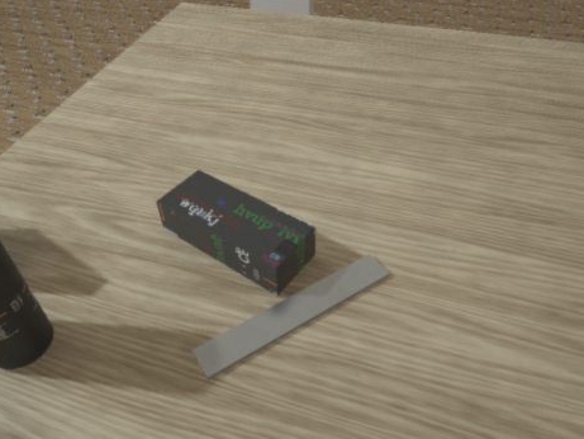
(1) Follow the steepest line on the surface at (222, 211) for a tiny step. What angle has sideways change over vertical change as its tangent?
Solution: 90 deg
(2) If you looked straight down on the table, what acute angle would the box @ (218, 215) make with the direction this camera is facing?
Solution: 53 deg
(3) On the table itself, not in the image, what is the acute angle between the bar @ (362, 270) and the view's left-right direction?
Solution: 33 deg
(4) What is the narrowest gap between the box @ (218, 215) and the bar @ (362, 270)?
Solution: 0.4 inches
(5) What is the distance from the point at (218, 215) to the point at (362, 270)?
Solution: 5.8 inches
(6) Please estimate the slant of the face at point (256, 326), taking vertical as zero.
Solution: 90 deg
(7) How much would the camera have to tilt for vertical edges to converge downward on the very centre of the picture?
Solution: 45 deg
